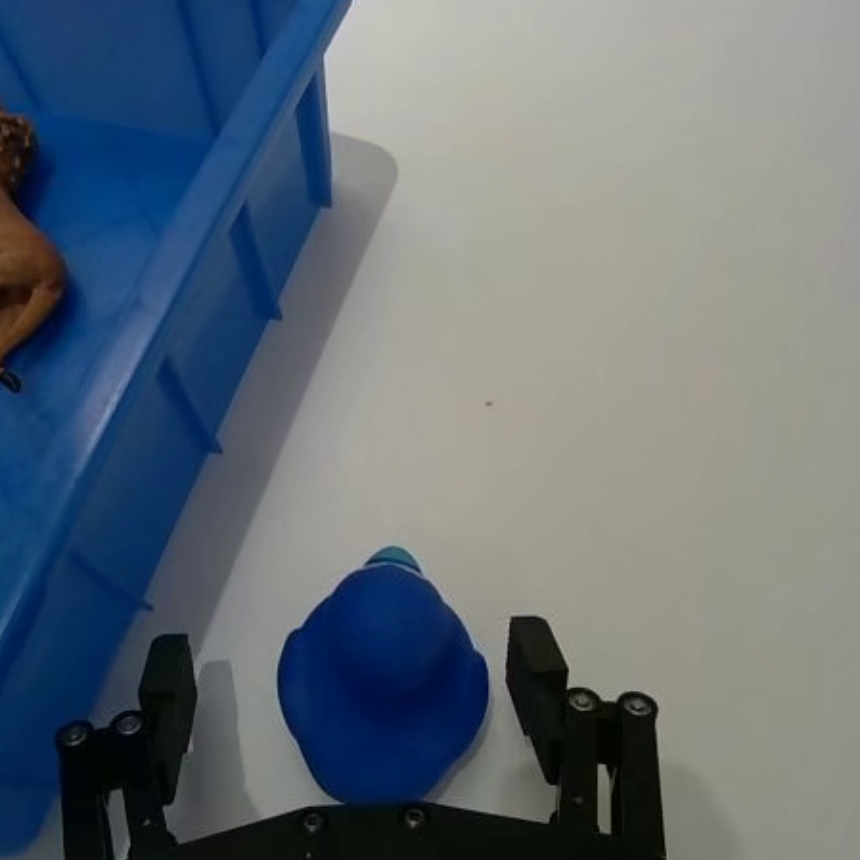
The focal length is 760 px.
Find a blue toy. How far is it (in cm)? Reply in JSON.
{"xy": [384, 688], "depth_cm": 15.2}
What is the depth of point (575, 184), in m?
0.25
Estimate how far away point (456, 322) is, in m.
0.23
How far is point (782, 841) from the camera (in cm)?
16.5
